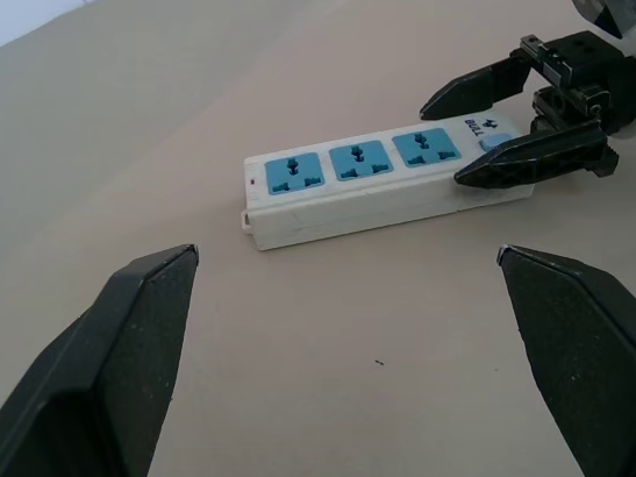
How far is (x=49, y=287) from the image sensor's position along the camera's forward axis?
27.1 centimetres

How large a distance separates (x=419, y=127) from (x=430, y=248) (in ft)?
0.27

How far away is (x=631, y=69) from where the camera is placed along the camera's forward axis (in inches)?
9.35

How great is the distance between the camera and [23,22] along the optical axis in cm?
59.4

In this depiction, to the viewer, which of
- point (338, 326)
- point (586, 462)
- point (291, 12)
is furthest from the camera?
point (291, 12)

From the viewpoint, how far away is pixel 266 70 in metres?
0.42

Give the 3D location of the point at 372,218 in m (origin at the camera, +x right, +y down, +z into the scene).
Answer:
(0.032, -0.012, 0.270)

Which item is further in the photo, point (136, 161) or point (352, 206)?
point (136, 161)

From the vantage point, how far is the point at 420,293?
0.788 feet

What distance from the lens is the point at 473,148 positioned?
27.2 cm

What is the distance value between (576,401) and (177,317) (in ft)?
0.24

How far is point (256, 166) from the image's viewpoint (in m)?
0.28

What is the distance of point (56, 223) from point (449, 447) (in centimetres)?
28.1

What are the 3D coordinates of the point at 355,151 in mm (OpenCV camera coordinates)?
(23, -54, 287)

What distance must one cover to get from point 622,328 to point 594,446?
2.0cm

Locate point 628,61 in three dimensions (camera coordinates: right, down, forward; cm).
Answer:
(16.0, -9.1, 23.7)

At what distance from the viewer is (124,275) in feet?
0.25

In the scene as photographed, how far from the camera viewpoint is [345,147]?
28.6 cm

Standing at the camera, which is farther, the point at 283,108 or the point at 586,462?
the point at 283,108

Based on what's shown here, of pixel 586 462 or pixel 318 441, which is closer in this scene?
pixel 586 462

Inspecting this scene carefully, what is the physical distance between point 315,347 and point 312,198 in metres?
0.08

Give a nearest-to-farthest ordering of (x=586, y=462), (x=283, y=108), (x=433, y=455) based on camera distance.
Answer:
1. (x=586, y=462)
2. (x=433, y=455)
3. (x=283, y=108)

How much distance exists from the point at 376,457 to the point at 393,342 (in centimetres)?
5.4
